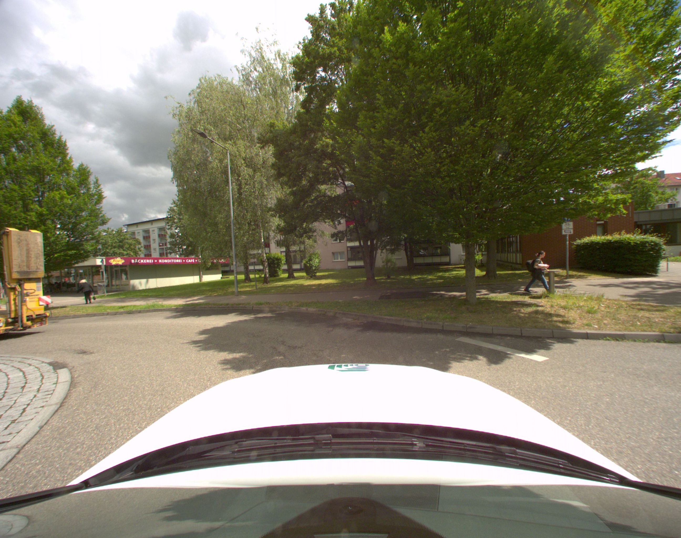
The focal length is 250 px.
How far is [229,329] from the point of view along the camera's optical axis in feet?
23.6

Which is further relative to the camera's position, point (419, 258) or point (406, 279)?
point (419, 258)

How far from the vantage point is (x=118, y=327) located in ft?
28.0

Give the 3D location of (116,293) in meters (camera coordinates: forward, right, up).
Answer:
(23.31, -20.95, -2.35)

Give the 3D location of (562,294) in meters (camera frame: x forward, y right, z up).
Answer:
(7.65, 6.51, -0.79)

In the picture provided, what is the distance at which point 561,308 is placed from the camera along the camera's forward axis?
6.53 metres

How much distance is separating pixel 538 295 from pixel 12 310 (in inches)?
683

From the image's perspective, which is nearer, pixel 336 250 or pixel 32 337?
pixel 32 337

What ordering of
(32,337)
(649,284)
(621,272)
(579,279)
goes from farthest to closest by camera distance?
(621,272) → (579,279) → (649,284) → (32,337)

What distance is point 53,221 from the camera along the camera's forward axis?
1298cm

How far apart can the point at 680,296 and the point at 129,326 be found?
16.6 meters

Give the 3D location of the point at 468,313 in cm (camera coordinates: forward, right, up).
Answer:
(665, 323, -118)

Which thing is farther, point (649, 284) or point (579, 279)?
point (579, 279)

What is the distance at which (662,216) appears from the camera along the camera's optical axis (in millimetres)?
16388

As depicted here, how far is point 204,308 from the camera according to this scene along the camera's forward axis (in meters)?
11.8

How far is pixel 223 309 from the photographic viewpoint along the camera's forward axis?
1148 cm

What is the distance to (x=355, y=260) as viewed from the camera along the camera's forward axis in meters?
35.5

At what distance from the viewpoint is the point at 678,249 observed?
16697 millimetres

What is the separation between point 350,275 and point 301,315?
1544 cm

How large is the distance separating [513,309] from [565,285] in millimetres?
5192

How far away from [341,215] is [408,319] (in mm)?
6153

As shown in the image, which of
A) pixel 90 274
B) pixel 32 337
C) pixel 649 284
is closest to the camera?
pixel 32 337

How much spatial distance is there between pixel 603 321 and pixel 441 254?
84.5 feet
